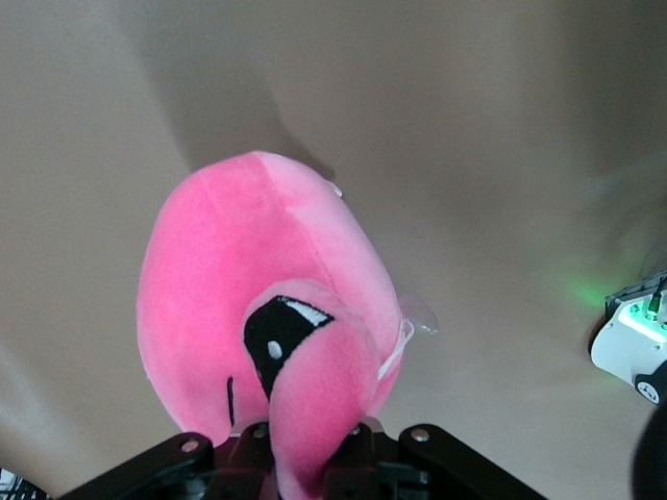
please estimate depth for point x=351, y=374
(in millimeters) 140 millimeters or so.
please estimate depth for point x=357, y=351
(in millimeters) 144 millimeters or so.
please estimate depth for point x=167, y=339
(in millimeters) 193 millimeters or so.
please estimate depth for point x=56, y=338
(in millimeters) 508 millimeters or so.
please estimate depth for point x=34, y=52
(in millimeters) 390 millimeters or so.
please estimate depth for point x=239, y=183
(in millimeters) 202 millimeters or so.
